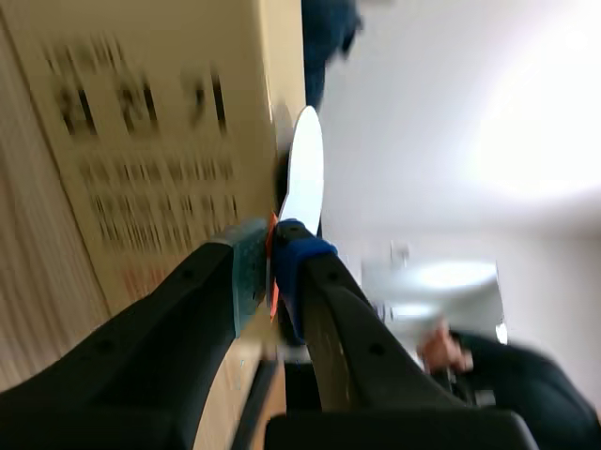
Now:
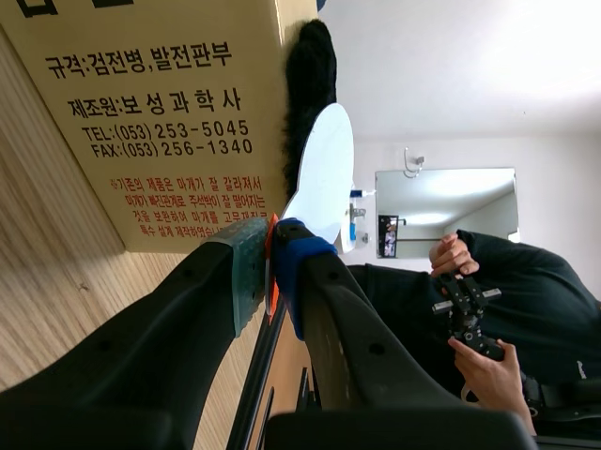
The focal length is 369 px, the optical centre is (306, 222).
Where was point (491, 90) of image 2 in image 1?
[471, 191]
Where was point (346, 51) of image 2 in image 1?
[337, 149]
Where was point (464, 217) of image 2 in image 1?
[451, 312]
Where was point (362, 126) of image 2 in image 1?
[351, 217]
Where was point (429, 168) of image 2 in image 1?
[414, 257]
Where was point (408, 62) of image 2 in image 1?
[394, 162]
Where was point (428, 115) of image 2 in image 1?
[413, 211]
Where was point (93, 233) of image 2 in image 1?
[88, 313]
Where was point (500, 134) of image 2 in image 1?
[481, 231]
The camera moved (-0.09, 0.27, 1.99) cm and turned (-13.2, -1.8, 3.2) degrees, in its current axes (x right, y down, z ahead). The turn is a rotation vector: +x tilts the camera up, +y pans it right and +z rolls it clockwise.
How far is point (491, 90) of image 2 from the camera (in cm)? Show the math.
Match in image 1: (471, 191)
Lens distortion: small
With the camera's turn undone = (471, 191) rotated by (13.2, 1.8, -3.2) degrees = (489, 91)
Shift in x = 489 - 491 = -2 px, too small to triangulate
Estimated depth ≈ 171.0 cm
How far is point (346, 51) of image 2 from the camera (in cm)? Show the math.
Match in image 1: (337, 149)
Lens distortion: small
With the camera's turn undone = (337, 149) rotated by (13.2, 1.8, -3.2) degrees = (345, 52)
Shift in x = 345 - 346 = -1 px, too small to triangulate
Estimated depth ≈ 150.5 cm
